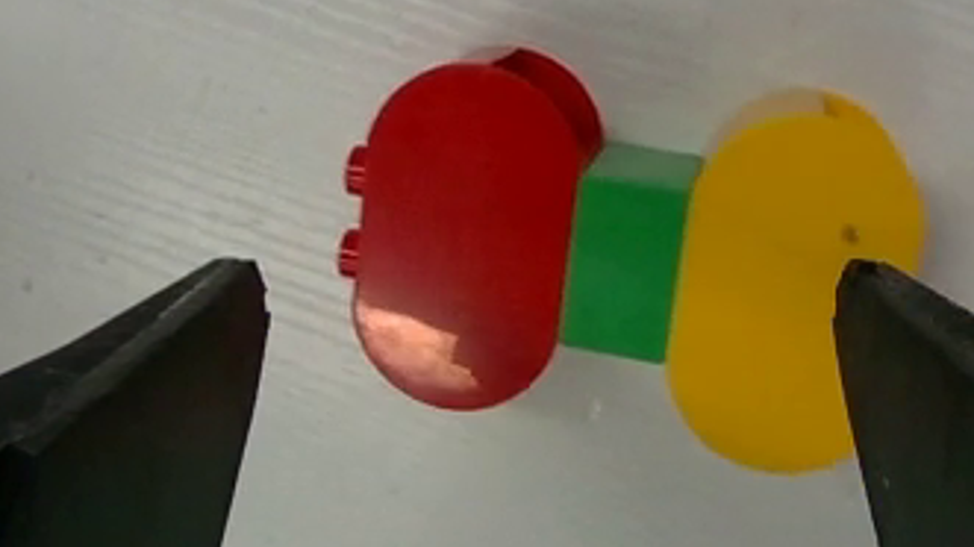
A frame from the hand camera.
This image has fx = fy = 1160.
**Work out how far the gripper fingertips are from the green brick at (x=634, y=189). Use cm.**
5.0 cm

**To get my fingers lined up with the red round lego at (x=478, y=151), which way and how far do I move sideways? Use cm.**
1.2 cm to the left

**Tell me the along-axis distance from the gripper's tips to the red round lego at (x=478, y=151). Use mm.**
45 mm

